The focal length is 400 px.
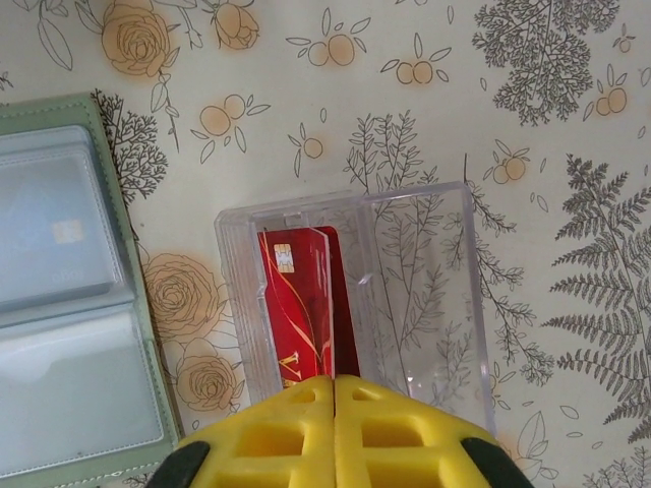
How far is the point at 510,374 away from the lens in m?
0.197

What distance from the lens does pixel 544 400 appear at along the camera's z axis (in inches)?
7.90

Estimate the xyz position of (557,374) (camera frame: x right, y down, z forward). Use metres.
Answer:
(0.117, 0.067, 0.200)

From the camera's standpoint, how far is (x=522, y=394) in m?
0.199

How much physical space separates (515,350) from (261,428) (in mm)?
164

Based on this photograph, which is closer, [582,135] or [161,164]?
[161,164]

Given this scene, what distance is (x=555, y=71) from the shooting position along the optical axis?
0.594ft

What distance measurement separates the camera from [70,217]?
0.495 ft

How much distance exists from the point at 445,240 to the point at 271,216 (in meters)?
0.080

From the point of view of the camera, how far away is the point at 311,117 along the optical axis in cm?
17.0

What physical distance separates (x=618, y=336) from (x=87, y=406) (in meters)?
0.254

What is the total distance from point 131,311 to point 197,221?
46 millimetres

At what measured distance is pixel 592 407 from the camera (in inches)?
8.06

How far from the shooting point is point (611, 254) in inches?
7.71

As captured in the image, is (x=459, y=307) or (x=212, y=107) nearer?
(x=212, y=107)

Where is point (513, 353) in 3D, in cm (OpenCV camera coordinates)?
(9.1, 5.4, 19.5)

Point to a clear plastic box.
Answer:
(407, 285)
